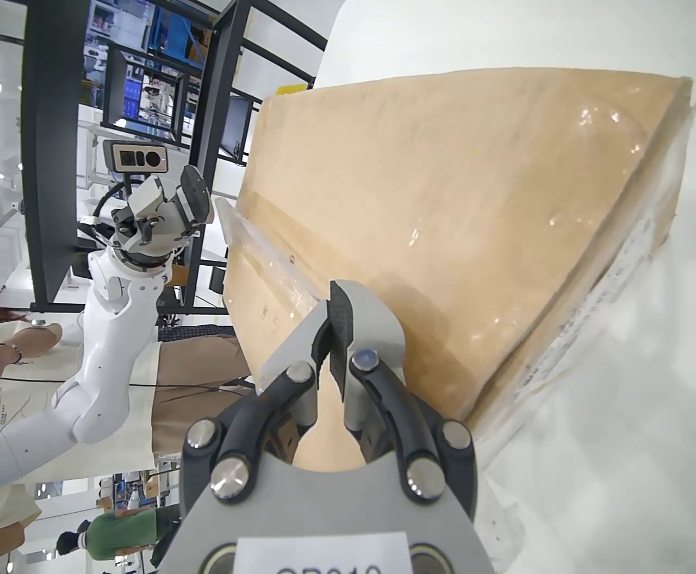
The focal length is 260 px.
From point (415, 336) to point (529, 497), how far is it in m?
0.224

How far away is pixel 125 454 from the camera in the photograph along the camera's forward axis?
67.8 centimetres

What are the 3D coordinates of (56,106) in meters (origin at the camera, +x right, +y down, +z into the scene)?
(-0.609, -0.400, 0.520)

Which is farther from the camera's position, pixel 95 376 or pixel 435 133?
pixel 95 376

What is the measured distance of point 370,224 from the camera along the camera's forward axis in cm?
11.9

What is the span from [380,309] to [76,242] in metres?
1.122

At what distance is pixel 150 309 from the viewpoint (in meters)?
0.418

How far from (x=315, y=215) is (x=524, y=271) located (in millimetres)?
116

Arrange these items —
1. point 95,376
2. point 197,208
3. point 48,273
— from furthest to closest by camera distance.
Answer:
point 48,273
point 95,376
point 197,208

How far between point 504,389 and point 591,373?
0.171m

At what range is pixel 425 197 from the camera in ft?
0.318

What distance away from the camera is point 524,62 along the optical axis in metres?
0.215

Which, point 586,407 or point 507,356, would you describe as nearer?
point 507,356

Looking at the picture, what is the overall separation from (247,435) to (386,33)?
515mm

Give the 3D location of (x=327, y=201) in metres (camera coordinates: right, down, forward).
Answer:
(-0.006, -0.048, 0.149)

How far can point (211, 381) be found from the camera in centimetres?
79.6

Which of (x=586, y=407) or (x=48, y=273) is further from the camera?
(x=48, y=273)

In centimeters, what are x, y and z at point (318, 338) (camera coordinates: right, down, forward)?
(-0.7, 1.9, 9.5)

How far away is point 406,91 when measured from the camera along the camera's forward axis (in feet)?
0.354

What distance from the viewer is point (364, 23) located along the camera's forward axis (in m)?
0.404

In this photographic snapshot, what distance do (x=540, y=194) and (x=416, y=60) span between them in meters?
0.364

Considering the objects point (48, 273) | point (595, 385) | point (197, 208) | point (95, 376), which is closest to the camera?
point (595, 385)

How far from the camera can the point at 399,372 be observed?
83mm
